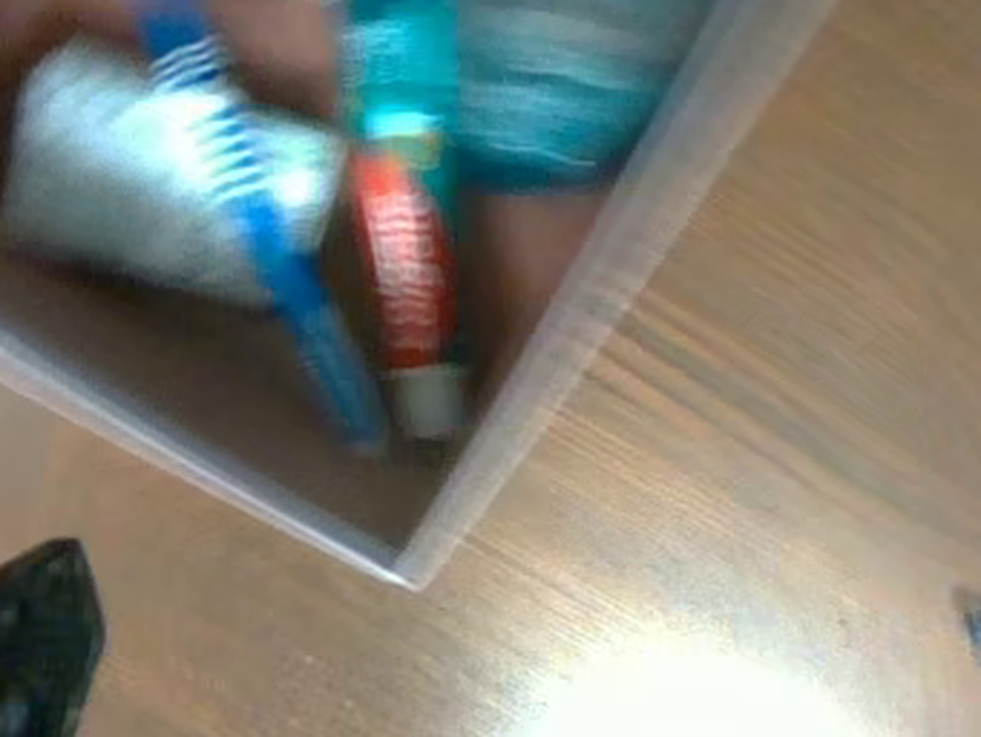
Is the toothpaste at (398, 4) at a distance of less than 50 cm from the tips of the gripper fingers? (yes/no)
=> yes
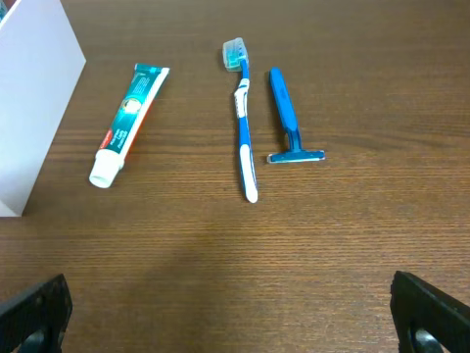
Is the toothpaste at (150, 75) at a distance of less than 60 cm from the tips of the gripper fingers? (yes/no)
=> yes
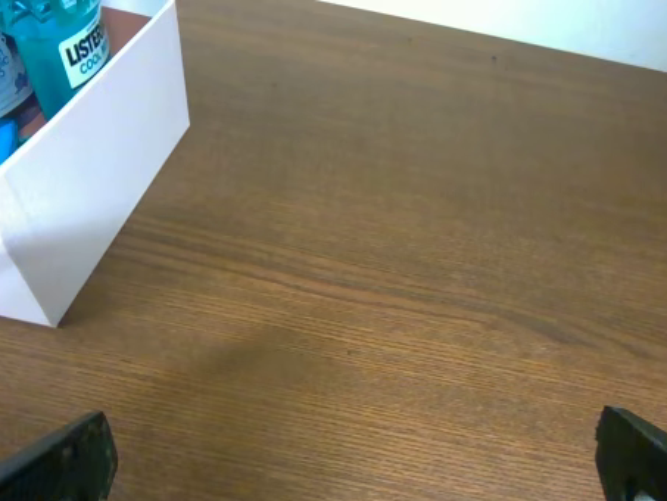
Is the teal mouthwash bottle at (55, 28) at a distance of less than 18 cm from the tips of the gripper fingers? (yes/no)
=> no
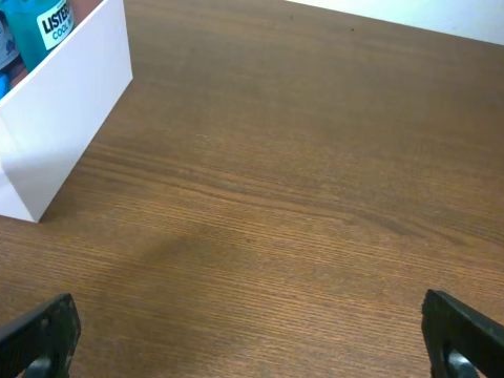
Is the teal mouthwash bottle at (40, 19) at a distance of less than 50 cm from the tips of the gripper fingers? (yes/no)
=> yes
